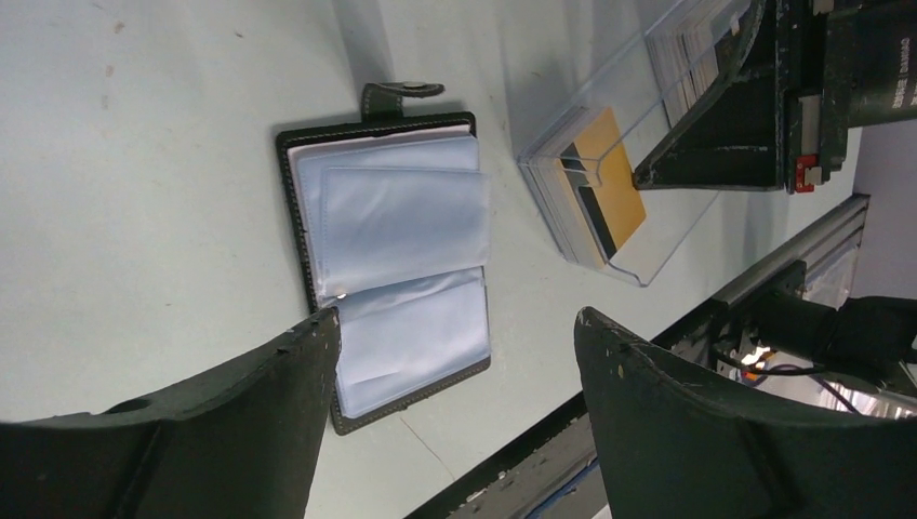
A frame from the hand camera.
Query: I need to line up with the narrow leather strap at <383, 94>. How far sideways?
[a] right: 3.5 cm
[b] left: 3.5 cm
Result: [b]
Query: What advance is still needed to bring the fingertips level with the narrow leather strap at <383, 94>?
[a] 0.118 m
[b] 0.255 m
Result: [a]
